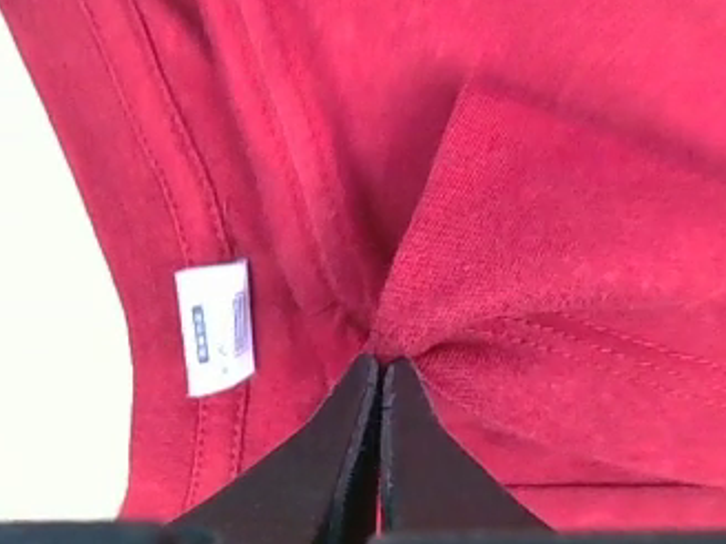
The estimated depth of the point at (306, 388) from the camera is 19.9 cm.
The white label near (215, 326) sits 18.5 cm from the camera.
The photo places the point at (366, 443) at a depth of 10.6 cm.
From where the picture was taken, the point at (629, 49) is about 17.7 cm away.
